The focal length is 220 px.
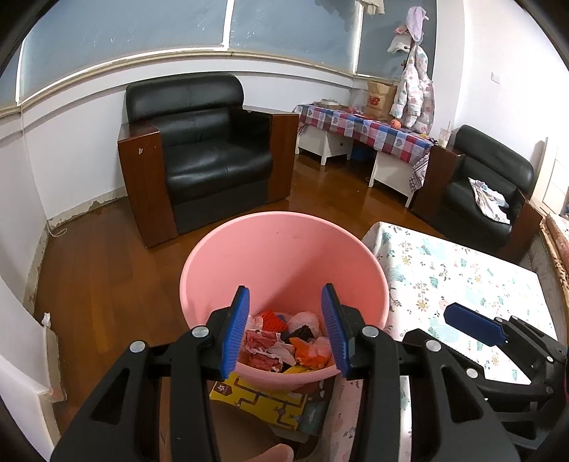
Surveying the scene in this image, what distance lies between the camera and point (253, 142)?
1.145 metres

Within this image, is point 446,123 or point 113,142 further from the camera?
point 446,123

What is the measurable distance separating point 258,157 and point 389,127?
986mm

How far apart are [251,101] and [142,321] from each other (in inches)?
66.29

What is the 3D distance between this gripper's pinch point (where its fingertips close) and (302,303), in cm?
27.5

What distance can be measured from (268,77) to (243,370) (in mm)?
1940

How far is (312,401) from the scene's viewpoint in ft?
0.984

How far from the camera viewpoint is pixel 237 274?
1.014ft

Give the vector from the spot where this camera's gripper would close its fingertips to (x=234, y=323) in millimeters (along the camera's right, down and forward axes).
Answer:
(-22, 4, -42)

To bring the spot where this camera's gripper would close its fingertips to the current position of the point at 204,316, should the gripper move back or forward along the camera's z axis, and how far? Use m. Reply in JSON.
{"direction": "forward", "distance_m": 0.087}

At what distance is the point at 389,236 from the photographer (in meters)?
0.332

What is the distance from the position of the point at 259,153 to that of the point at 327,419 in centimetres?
109.6

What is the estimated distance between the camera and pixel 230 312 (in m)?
0.096

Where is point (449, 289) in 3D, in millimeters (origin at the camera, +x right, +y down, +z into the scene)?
(255, 87, 263)

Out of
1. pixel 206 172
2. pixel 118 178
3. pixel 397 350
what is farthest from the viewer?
pixel 118 178

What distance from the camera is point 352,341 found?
7.4 cm

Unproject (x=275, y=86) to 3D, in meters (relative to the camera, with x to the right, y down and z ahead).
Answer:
(-0.085, -1.269, 1.573)

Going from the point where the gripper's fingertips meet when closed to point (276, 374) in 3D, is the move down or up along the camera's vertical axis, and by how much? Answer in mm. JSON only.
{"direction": "down", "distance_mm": 72}

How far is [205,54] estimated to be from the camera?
3.393 feet

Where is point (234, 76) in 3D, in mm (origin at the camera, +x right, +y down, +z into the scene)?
(-362, -1113, 1228)

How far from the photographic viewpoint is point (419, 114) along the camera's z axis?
1321 mm

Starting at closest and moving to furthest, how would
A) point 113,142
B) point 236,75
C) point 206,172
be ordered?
point 206,172 → point 113,142 → point 236,75

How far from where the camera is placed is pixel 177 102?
3.373ft

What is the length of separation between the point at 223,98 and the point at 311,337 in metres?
1.443

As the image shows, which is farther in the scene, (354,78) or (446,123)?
(354,78)

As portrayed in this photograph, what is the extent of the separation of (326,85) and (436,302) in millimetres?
2324

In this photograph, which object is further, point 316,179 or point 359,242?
point 316,179
